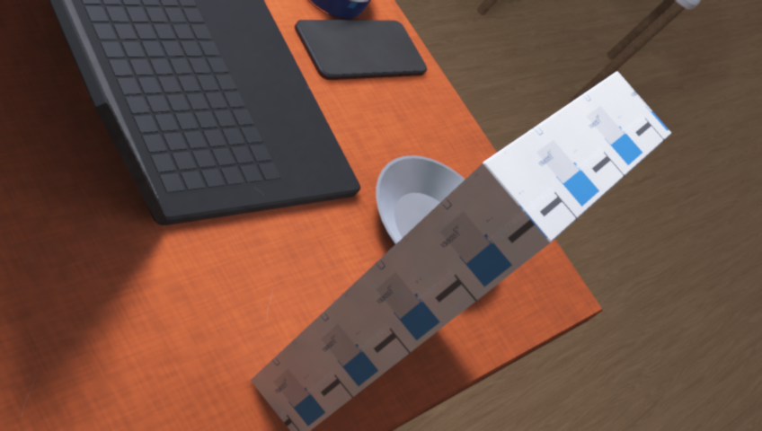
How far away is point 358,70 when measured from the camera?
38.35 inches

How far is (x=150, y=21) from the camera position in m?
0.845

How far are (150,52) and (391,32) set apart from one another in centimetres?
30.6

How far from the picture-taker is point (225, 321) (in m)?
0.733

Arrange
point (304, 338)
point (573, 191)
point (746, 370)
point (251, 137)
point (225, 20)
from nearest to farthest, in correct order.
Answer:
point (573, 191), point (304, 338), point (251, 137), point (225, 20), point (746, 370)

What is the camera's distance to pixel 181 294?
2.377 ft

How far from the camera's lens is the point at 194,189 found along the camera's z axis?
0.770 m

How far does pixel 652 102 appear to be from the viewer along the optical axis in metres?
3.099

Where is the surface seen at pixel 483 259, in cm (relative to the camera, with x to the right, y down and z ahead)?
(5.8, 2.5, 54.9)

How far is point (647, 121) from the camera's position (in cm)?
64.9

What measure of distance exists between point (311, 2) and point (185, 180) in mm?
312

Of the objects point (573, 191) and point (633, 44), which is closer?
point (573, 191)

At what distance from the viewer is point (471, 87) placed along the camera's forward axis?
258.4 cm

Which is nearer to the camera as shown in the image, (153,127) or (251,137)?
(153,127)

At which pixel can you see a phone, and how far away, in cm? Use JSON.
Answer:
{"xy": [359, 48], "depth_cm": 99.5}

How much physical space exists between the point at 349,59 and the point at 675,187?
2119 mm

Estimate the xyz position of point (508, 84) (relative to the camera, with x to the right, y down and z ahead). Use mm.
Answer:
(354, -364, 2690)

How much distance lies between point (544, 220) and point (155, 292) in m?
0.321
